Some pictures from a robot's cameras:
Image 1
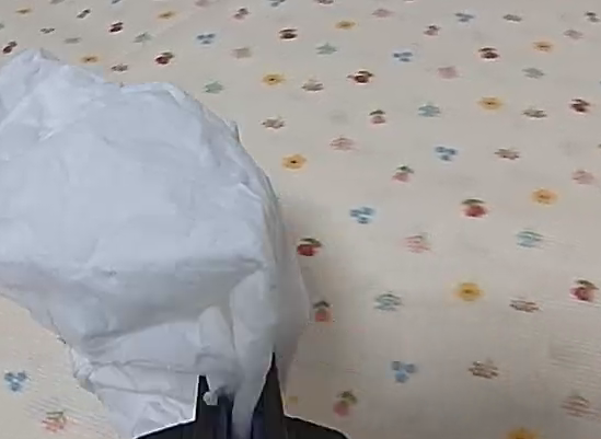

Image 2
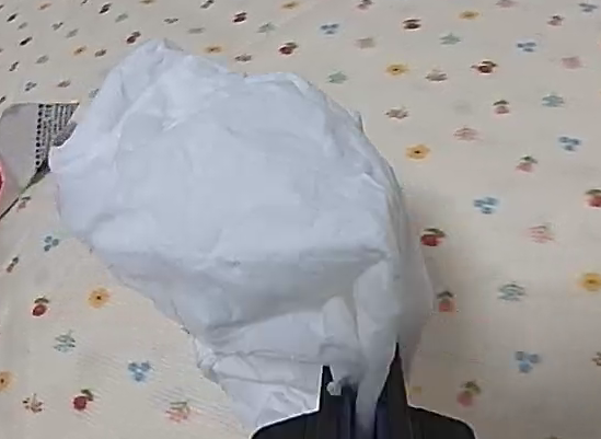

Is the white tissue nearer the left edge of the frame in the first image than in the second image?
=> yes
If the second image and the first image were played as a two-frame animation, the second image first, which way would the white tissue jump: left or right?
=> left
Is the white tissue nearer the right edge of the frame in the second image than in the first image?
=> yes
